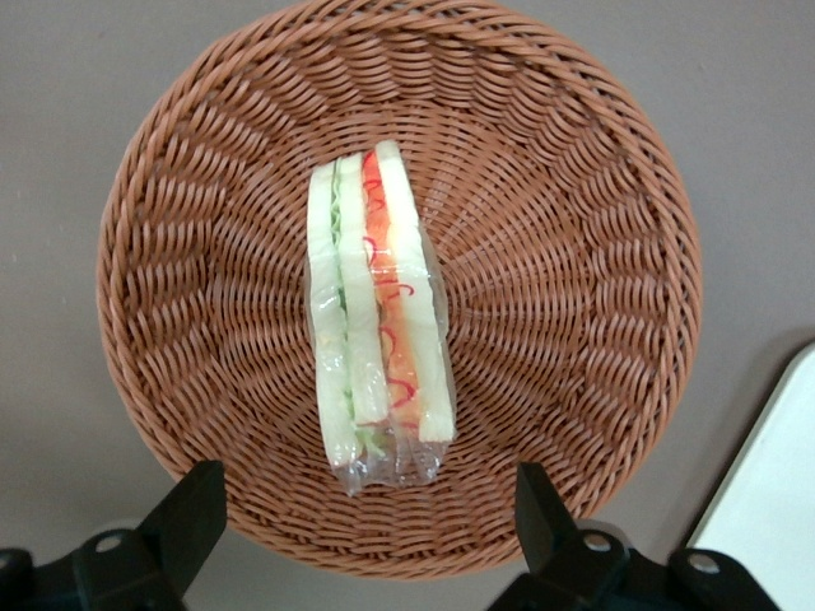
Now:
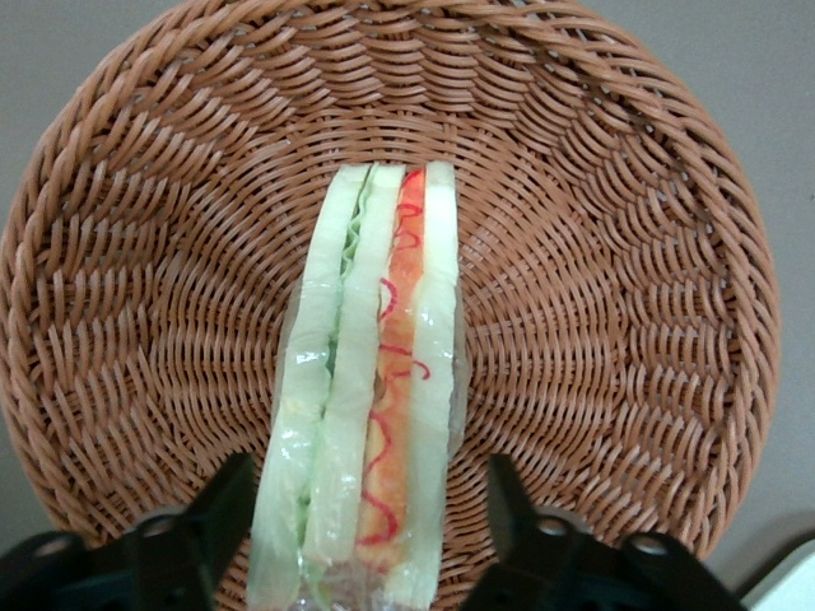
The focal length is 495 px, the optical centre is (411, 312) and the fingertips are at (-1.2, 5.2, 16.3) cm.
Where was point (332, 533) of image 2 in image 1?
[371, 405]
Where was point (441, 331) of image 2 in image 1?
[414, 259]
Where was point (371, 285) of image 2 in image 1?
[357, 244]
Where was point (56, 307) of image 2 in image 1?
[146, 338]
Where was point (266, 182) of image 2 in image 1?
[264, 200]
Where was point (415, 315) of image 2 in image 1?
[393, 253]
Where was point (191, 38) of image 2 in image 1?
[180, 113]
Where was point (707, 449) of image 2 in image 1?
[657, 338]
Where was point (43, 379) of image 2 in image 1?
[153, 393]
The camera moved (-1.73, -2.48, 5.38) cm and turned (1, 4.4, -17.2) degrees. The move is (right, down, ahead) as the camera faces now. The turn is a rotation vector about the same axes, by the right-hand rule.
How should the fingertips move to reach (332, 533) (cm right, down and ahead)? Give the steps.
In image 1: (371, 405)
Lens distortion: small
Corrected for the turn = (371, 405) rotated by (-1, -4.4, 17.2) degrees = (305, 393)
Disparity in y = 393 - 533 = -140 px
Pixels from centre = 393 - 312 = 81 px
Depth = (focal length * move down - pixels from centre * move ahead) / disparity = (495 * (-2.48) - 81 * 5.38) / (-140) = (-1227.6 - 435.78) / (-140) = -1663.38 / (-140) = 11.9 cm
Right of the camera = (x - centre x) * depth / focal length = (332 - 411) * 11.9 / 495 = -1.9 cm
Down from the camera = (y - centre y) * depth / focal length = (533 - 312) * 11.9 / 495 = 5.3 cm
From the fingertips = (right, down, depth) - fingertips = (-1.9, 5.3, 11.9) - (-1.2, 5.2, 16.3) = (-0.7, 0.1, -4.4) cm
Is that point where the fingertips would close? maybe
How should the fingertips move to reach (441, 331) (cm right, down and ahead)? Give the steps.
In image 1: (414, 259)
Lens distortion: small
Corrected for the turn = (414, 259) rotated by (-1, -4.4, 17.2) degrees = (391, 265)
Disparity in y = 265 - 331 = -66 px
Pixels from centre = 265 - 312 = -47 px
Depth = (focal length * move down - pixels from centre * move ahead) / disparity = (495 * (-2.48) - (-47) * 5.38) / (-66) = (-1227.6 - (-252.86)) / (-66) = -974.74 / (-66) = 14.8 cm
Right of the camera = (x - centre x) * depth / focal length = (441 - 411) * 14.8 / 495 = 0.9 cm
Down from the camera = (y - centre y) * depth / focal length = (331 - 312) * 14.8 / 495 = 0.6 cm
From the fingertips = (right, down, depth) - fingertips = (0.9, 0.6, 14.8) - (-1.2, 5.2, 16.3) = (2.1, -4.6, -1.5) cm
Is that point where the fingertips would close? no
